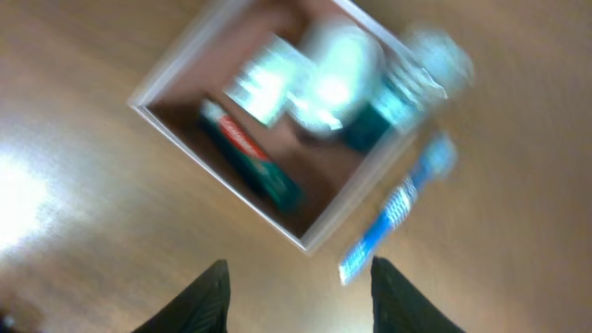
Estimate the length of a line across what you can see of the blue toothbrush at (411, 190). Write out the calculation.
Physical span ≈ 20.2 cm
Opposite edges: (341, 279), (451, 141)
Apparent span = √((451 - 341)² + (279 - 141)²) = 176 px
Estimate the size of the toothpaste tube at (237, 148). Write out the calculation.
Physical span ≈ 14.8 cm
Opposite edges: (201, 111), (294, 208)
Apparent span = √((294 - 201)² + (208 - 111)²) = 134 px
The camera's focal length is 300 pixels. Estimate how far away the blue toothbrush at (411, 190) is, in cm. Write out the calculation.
Distance from the camera = focal length · physical span / apparent span = 300 · 20.2 / 176 = 34.4 cm
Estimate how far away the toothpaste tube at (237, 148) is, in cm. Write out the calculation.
Distance from the camera = focal length · physical span / apparent span = 300 · 14.8 / 134 = 33.1 cm
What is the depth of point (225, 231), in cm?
33.7
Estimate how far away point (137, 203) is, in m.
0.339
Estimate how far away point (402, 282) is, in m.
0.075
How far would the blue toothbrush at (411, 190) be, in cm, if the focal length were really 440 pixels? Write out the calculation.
Distance from the camera = focal length · physical span / apparent span = 440 · 20.2 / 176 = 50.5 cm
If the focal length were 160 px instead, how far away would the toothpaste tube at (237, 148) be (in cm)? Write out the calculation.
Distance from the camera = focal length · physical span / apparent span = 160 · 14.8 / 134 = 17.7 cm
